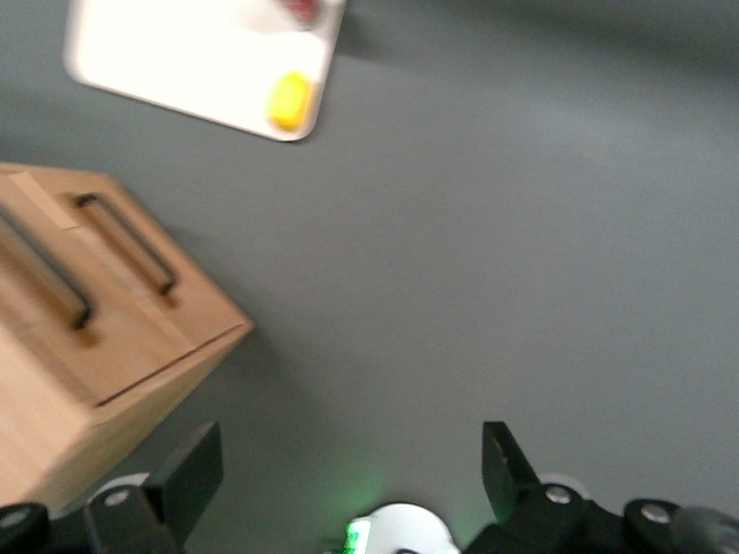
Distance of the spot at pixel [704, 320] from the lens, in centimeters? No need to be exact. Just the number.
63

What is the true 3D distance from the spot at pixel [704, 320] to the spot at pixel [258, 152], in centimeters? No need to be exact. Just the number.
69

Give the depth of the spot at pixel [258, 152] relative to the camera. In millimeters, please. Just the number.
660

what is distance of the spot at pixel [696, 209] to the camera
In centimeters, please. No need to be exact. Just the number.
60

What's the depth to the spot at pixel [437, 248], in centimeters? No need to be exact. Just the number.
65

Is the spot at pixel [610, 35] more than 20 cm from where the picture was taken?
Yes

